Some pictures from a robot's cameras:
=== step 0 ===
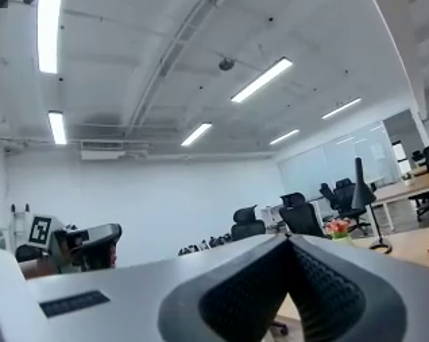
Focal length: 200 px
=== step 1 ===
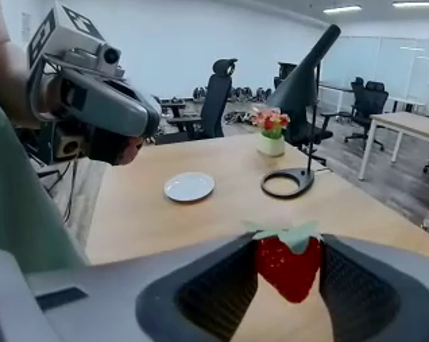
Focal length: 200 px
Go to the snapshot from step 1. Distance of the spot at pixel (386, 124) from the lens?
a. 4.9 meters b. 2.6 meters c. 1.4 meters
c

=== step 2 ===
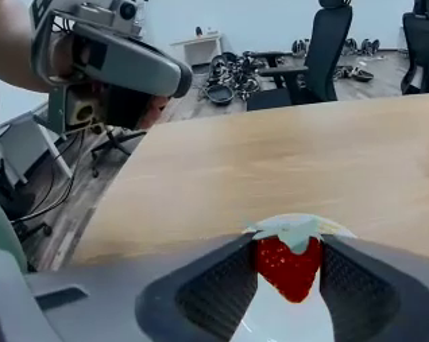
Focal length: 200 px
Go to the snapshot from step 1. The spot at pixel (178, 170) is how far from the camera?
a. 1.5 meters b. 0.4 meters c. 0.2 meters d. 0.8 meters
d

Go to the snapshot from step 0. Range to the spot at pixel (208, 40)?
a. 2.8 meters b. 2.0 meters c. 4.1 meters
a

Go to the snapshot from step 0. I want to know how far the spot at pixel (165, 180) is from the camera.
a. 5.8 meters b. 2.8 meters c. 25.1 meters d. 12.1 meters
a

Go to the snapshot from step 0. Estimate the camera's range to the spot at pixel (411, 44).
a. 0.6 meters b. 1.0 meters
b

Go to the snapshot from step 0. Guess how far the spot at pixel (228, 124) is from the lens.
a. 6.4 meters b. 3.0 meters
a

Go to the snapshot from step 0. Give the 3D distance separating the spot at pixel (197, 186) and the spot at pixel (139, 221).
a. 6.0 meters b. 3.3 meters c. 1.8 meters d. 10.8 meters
c

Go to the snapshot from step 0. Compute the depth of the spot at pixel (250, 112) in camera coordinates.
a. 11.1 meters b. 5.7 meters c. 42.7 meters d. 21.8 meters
b

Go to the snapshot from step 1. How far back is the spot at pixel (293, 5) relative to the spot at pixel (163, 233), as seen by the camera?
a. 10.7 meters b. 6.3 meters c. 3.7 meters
c

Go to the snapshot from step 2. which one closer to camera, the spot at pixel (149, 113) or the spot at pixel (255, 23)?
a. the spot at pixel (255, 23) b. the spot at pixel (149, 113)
b

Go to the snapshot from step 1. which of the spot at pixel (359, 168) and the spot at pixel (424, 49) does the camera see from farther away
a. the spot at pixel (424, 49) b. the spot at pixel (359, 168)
a

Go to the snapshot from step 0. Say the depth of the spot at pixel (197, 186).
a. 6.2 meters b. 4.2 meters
a

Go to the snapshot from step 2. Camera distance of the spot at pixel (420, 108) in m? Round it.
0.3 meters.

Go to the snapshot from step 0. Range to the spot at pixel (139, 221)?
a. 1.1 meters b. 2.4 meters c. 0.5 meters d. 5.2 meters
d

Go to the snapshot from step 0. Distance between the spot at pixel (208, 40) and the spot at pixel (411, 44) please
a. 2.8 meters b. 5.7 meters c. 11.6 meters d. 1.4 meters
a

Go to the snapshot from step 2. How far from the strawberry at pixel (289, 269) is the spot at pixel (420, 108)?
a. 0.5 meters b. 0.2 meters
a

